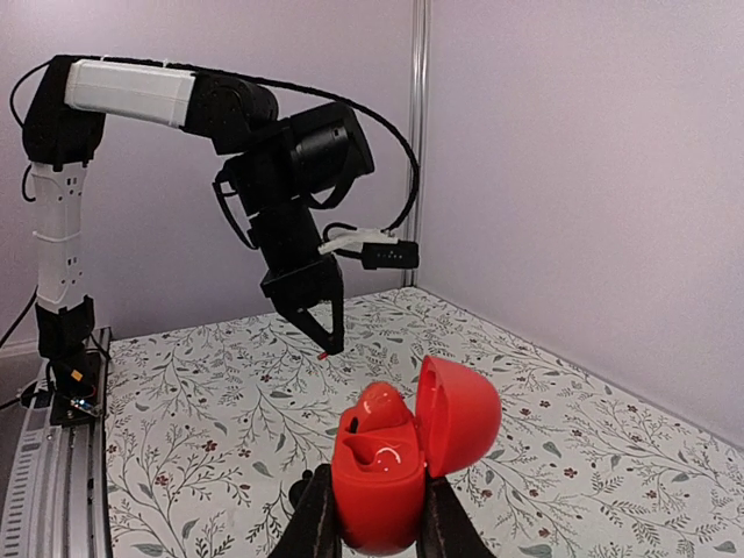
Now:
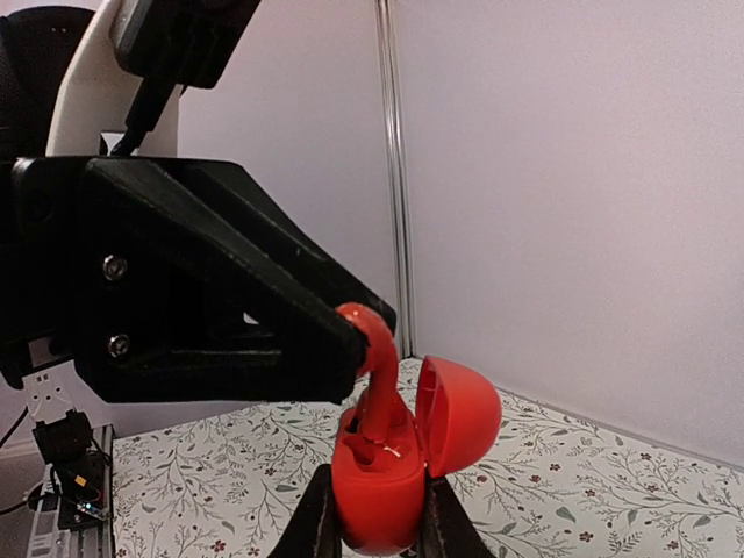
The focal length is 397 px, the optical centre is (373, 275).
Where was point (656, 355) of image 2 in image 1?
[653, 311]
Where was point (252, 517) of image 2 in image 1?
[245, 420]
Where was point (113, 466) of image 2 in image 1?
[109, 366]
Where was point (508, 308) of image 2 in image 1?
[514, 246]
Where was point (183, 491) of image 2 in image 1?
[177, 391]
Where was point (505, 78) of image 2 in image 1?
[538, 24]
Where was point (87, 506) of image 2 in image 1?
[81, 402]
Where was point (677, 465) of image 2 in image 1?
[661, 422]
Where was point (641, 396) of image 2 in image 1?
[634, 350]
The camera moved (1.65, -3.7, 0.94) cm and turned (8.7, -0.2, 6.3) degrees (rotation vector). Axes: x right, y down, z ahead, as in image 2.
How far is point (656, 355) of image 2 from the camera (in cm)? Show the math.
In image 1: (653, 311)
Lens distortion: too large to triangulate
Depth ≈ 48.8 cm
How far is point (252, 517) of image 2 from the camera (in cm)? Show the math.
In image 1: (245, 420)
Lens distortion: too large to triangulate
Depth ≈ 42.6 cm
